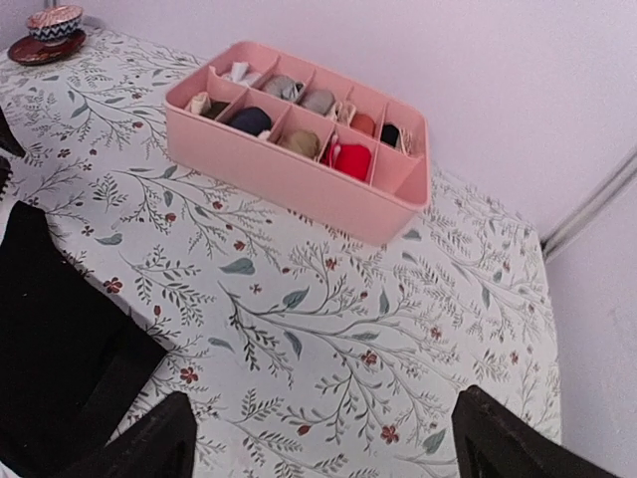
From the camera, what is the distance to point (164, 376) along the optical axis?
0.232 m

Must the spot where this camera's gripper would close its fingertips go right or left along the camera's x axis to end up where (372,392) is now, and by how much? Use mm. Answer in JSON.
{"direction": "right", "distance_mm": 46}

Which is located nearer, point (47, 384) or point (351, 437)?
point (47, 384)

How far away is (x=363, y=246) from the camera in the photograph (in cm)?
38.5

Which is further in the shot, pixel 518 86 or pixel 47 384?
pixel 518 86

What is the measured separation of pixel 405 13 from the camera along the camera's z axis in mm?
400

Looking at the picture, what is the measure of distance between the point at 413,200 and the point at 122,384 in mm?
335

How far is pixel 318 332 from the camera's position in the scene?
30.2 centimetres

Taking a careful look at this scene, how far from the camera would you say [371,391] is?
11.12 inches

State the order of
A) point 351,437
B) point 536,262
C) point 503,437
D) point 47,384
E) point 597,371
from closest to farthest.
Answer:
point 503,437 < point 47,384 < point 351,437 < point 597,371 < point 536,262

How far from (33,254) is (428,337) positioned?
1.303 feet

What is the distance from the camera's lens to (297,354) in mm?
283

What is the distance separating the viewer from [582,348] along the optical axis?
407 millimetres

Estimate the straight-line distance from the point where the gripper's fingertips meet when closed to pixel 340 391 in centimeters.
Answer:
20.0

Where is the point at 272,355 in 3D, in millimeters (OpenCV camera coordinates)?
(-41, 101, 275)

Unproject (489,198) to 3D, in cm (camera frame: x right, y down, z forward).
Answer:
(30.7, -6.8, 56.2)

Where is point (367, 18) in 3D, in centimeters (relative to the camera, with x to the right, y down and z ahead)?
(6.9, -31.7, 42.1)

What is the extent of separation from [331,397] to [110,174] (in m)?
0.324

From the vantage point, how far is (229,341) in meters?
0.270

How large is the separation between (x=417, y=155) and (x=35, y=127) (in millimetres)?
514

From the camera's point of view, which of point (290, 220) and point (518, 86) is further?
point (518, 86)

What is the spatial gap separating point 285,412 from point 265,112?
33.4 cm

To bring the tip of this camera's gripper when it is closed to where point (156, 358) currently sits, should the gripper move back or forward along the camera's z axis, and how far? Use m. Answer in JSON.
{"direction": "forward", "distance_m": 0.132}

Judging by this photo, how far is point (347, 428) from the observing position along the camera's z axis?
0.255 m

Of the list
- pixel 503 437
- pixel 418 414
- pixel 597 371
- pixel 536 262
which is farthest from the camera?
pixel 536 262

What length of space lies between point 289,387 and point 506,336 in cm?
28.7

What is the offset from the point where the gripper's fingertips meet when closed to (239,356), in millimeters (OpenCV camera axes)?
(-69, 47, 171)
